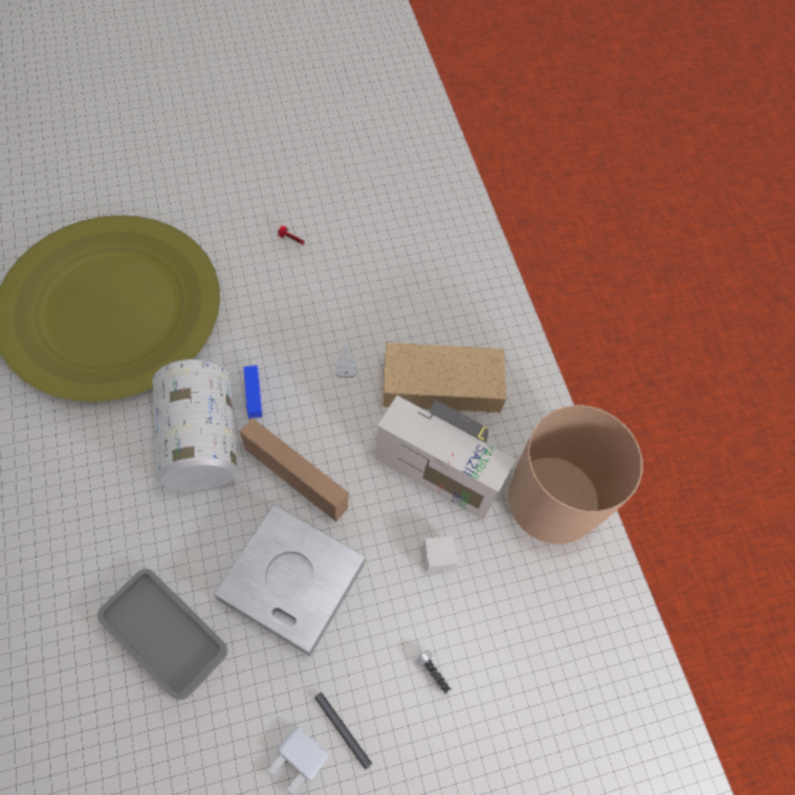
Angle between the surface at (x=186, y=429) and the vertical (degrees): 88
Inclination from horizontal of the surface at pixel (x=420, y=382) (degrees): 0
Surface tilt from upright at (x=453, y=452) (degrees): 90
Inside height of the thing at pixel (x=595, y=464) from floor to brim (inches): 4
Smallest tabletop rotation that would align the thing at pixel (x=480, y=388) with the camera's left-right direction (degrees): 2
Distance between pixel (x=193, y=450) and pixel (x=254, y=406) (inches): 4
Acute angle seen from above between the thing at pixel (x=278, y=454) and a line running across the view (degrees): 38
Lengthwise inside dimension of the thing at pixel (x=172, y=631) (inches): 4
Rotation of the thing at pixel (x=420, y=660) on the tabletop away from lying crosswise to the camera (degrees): 53
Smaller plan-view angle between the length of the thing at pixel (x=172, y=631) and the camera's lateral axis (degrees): 41
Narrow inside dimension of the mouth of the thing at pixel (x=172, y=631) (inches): 2
